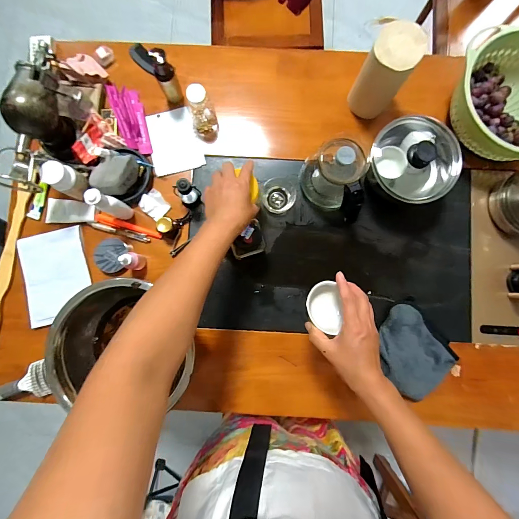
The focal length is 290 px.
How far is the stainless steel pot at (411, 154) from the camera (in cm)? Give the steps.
Endpoints: (370, 160), (463, 160)
Physical size ≈ 18.3 cm
Apparent size = 463 − 370 = 93 px
Depth = focal length × physical size ÷ apparent size = 290 × 18.3 ÷ 93 = 57.1 cm
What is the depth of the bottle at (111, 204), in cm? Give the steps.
Endpoints: (83, 193), (132, 216)
Physical size ≈ 10.5 cm
Apparent size = √((132 − 83)² + (216 − 193)²) = 54 px
Depth = focal length × physical size ÷ apparent size = 290 × 10.5 ÷ 54 = 56.4 cm
